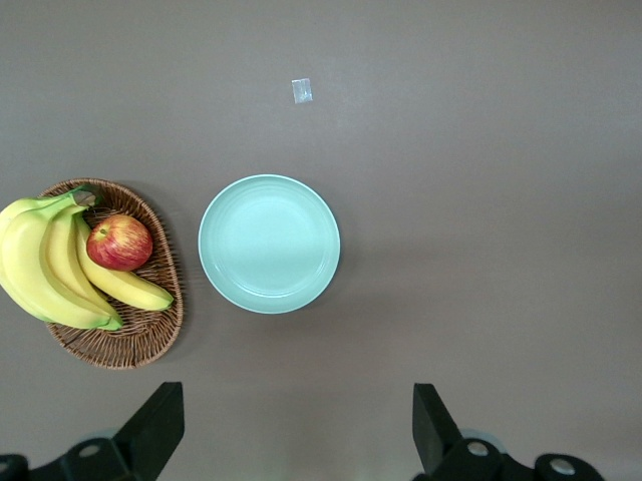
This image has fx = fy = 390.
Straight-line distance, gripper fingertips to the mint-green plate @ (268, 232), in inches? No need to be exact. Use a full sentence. The mint-green plate @ (268, 232) is located 16 inches from the end effector's fingertips.
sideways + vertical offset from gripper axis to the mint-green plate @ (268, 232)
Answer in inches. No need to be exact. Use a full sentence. The sideways and vertical offset from the gripper's axis to the mint-green plate @ (268, 232) is 3 inches to the left and 2 inches up.
